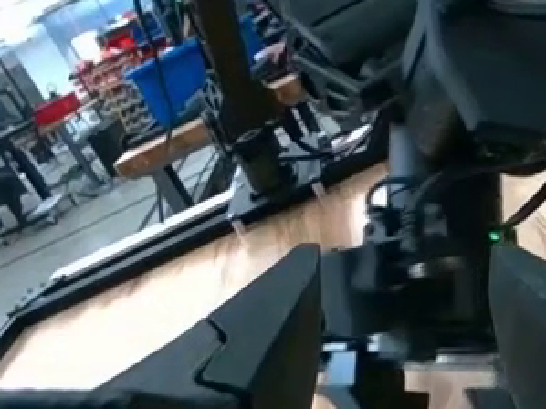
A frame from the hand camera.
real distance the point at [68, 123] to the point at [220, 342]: 557.4 cm
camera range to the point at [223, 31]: 62.3 cm
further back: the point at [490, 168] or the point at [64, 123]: the point at [64, 123]
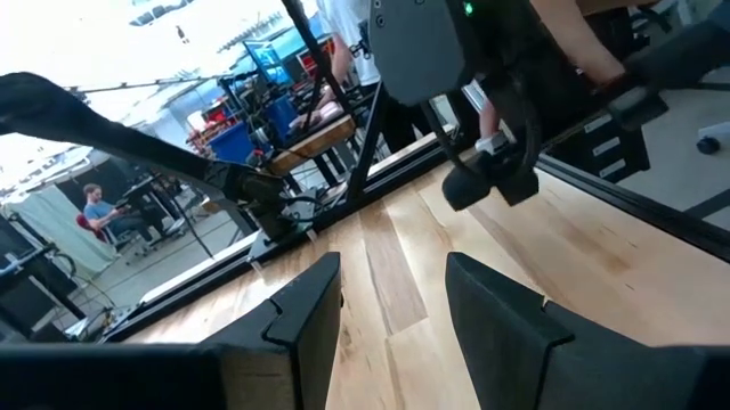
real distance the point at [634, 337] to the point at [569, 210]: 15.1 cm
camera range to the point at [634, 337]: 21.8 cm
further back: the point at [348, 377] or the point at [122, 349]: the point at [348, 377]
